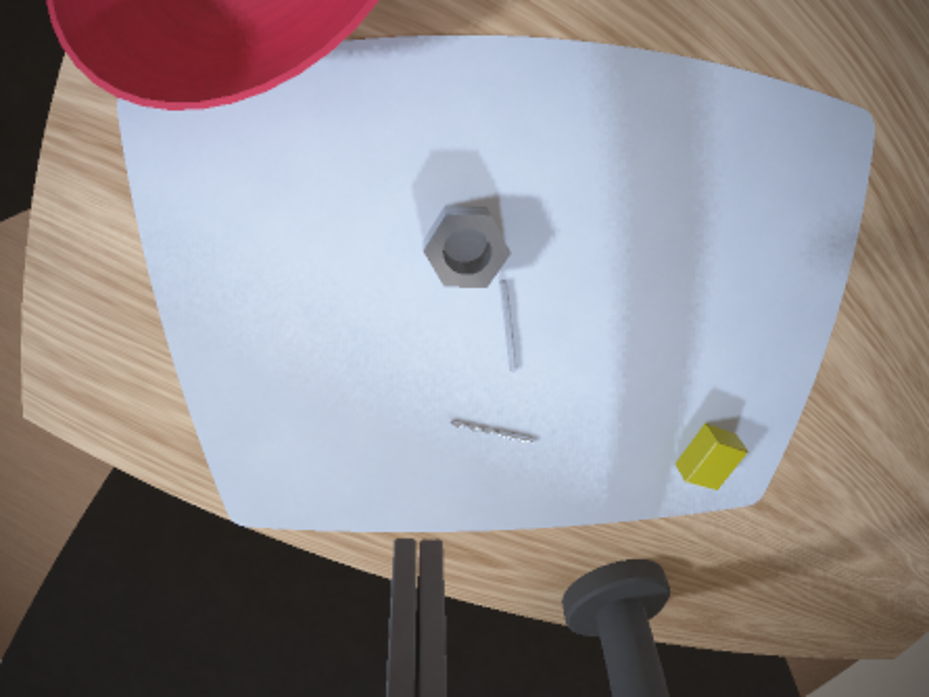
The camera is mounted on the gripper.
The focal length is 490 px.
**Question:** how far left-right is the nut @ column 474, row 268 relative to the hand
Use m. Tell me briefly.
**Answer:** Around 0.024 metres to the right.

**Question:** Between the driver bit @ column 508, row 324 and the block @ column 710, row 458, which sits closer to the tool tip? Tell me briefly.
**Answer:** The driver bit is the nearer one.

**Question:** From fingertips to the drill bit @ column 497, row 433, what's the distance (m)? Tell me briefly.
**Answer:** It's 0.165 metres.

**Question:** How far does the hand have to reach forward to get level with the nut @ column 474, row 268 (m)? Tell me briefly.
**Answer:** Looks like 0.134 metres.

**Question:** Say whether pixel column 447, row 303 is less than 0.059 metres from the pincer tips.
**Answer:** no

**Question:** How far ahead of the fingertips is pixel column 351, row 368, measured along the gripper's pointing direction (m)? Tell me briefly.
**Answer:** About 0.143 metres.

